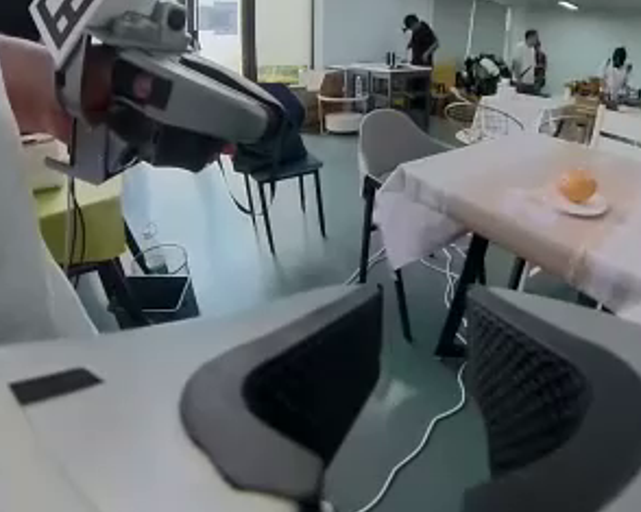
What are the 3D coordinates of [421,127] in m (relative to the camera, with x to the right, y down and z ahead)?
(1.212, -1.551, 3.718)

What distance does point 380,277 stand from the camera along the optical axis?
1653 millimetres

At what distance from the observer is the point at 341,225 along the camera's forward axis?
209.7 cm

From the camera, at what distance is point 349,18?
3833 millimetres

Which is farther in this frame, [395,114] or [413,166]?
[395,114]

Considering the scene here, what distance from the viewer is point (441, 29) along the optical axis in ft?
15.06

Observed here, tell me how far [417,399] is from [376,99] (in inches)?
134.88

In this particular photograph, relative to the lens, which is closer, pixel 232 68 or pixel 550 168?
pixel 550 168

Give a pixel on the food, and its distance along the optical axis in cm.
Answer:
(576, 188), 55.9 cm

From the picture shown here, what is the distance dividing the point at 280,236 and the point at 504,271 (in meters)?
1.28

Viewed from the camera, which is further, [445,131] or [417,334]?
[445,131]

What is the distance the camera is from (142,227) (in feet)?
7.20

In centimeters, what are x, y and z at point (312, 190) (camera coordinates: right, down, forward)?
(-6.7, -47.7, 250.1)

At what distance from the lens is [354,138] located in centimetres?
355.8

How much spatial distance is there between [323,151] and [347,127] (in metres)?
0.72

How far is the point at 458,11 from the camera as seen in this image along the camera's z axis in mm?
4544

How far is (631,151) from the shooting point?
92.8cm

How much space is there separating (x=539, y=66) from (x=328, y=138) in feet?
11.82
